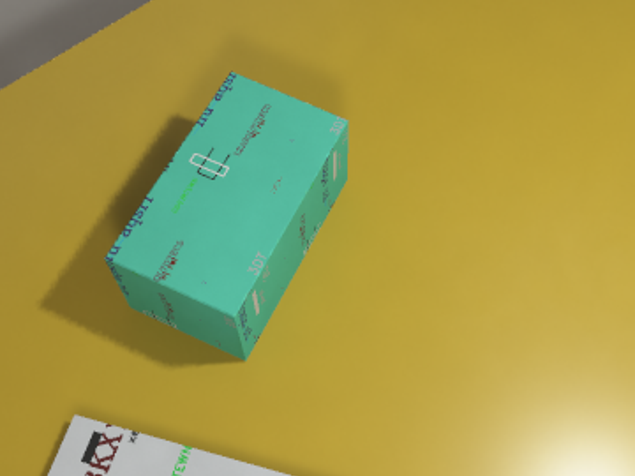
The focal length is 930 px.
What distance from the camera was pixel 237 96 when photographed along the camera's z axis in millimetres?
511

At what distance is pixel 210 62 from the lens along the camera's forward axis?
23.80 inches

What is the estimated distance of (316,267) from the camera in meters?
0.541

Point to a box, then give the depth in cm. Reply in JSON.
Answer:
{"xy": [233, 215], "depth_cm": 48.0}

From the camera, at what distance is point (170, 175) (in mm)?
491

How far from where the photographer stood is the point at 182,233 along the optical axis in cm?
47.6

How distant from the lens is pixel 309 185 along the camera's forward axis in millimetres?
487

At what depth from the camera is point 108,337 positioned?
1.726 feet

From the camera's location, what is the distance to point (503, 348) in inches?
20.37
